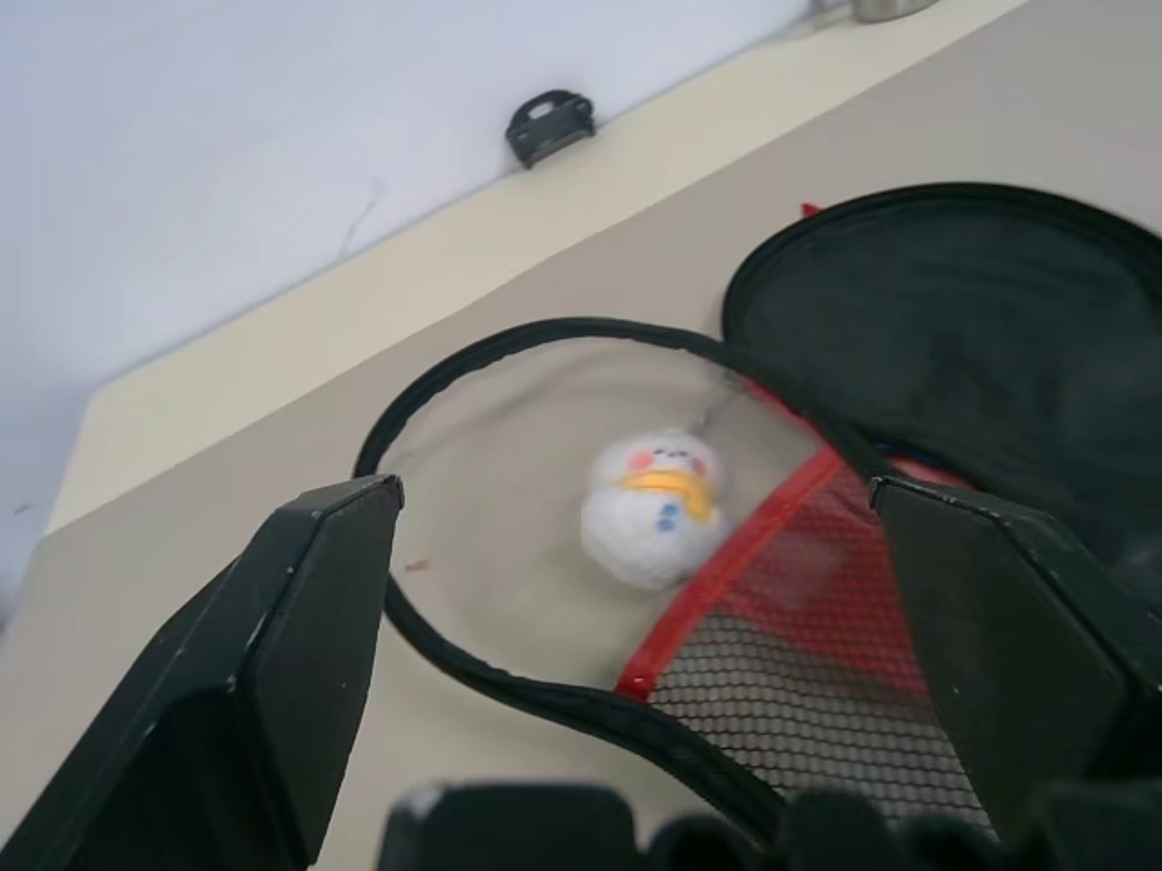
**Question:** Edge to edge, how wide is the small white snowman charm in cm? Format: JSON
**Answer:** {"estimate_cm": 5.3}

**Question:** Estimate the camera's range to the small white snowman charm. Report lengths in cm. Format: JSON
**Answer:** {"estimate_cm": 25.4}

